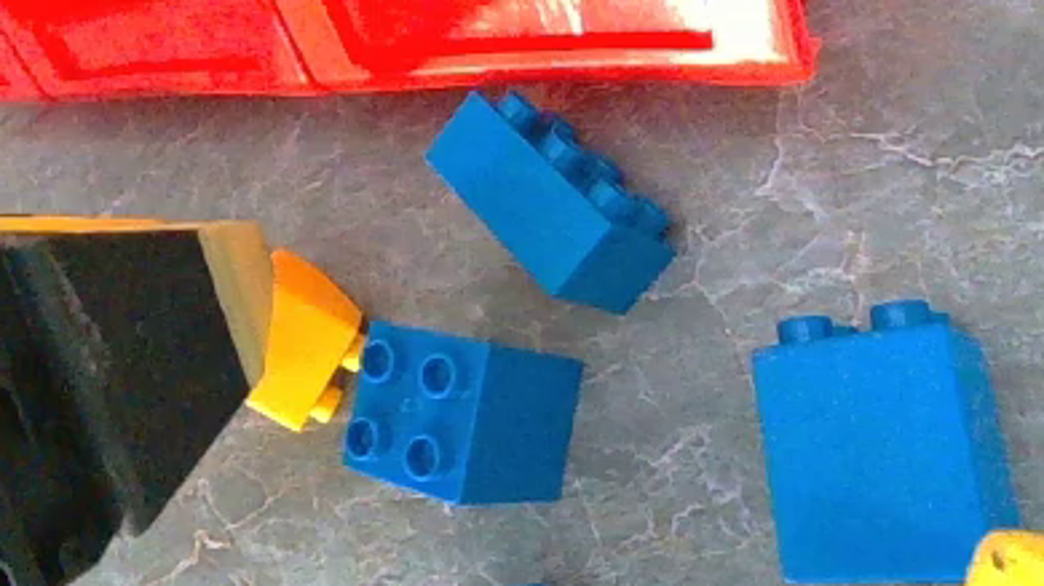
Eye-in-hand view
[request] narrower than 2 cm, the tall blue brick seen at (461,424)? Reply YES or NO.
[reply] NO
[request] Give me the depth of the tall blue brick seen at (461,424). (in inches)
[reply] 8.1 in
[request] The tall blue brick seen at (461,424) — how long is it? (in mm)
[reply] 47 mm
